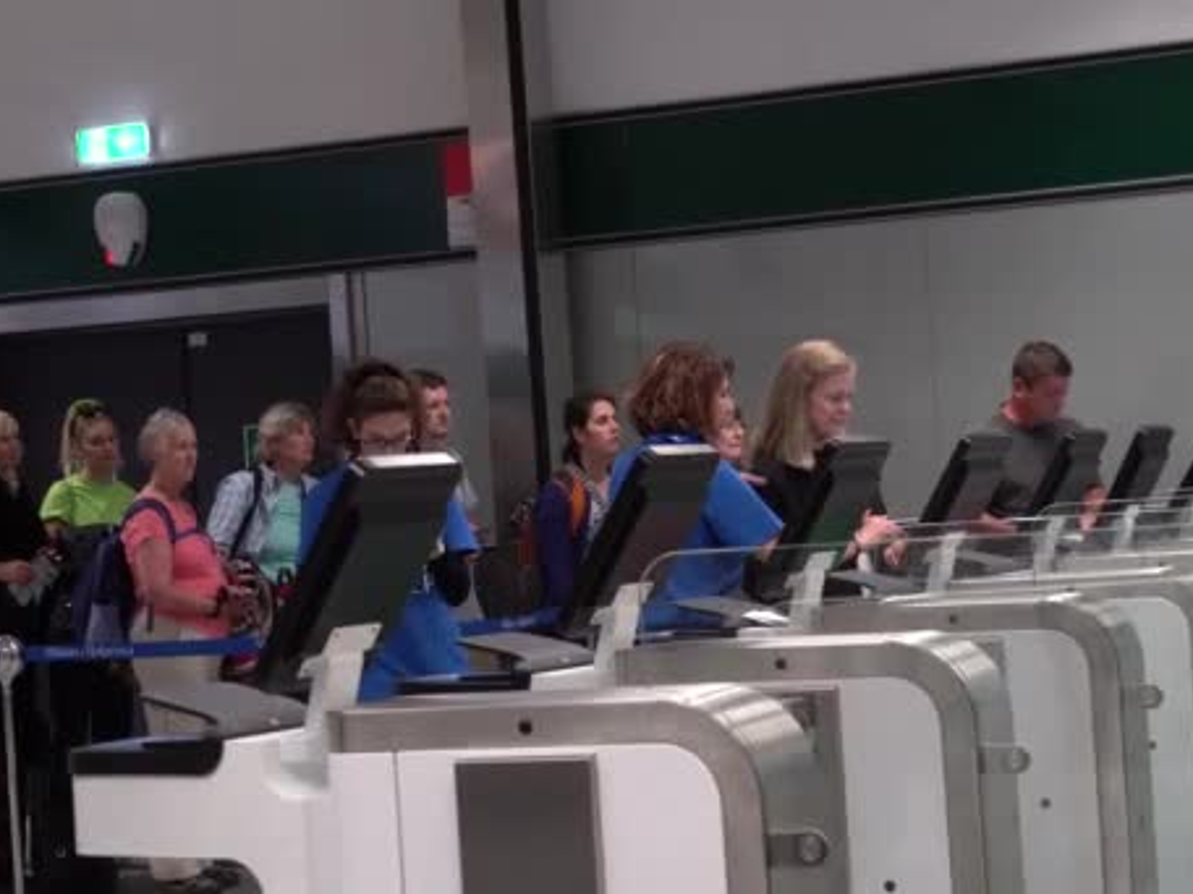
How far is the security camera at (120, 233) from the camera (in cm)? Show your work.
Edges: (120, 190), (120, 268)
True span ~ 33.7 cm
Span in the image = 268 - 190 = 78 px
Focal length ~ 2480 px
Distance = focal length * true span / span in the image = 2480 * 33.7 / 78 = 1071.5 cm
